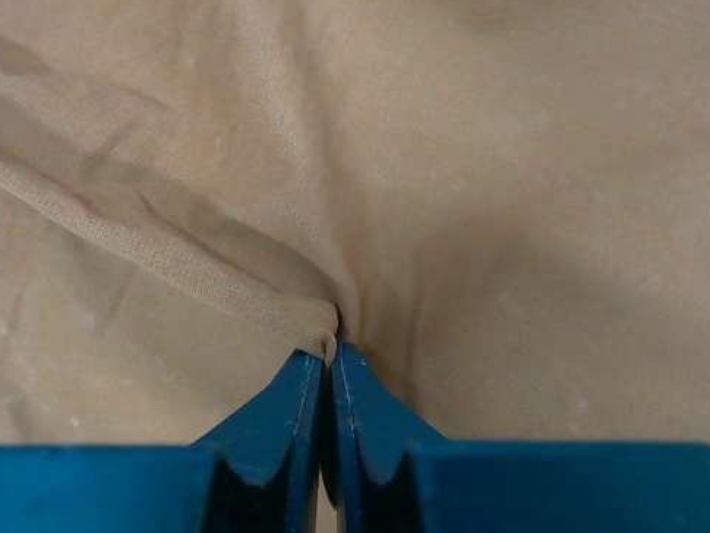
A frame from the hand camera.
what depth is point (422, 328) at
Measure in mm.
165
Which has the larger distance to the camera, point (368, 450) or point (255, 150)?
point (255, 150)
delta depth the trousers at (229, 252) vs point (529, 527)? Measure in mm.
134
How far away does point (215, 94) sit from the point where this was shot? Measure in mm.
167
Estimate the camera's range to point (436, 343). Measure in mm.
165
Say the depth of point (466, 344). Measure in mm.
164
